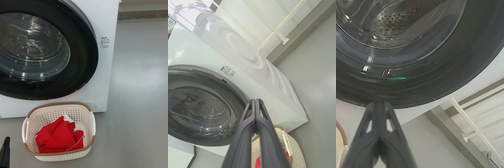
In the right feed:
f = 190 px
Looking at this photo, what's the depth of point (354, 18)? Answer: 16.9 inches
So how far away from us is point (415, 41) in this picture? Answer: 17.8 inches
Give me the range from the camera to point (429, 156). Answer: 52.5 inches
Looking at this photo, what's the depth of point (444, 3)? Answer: 16.0 inches
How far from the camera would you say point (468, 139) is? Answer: 83.1 inches
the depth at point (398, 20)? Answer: 17.2 inches
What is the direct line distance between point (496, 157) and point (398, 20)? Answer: 90.9 inches
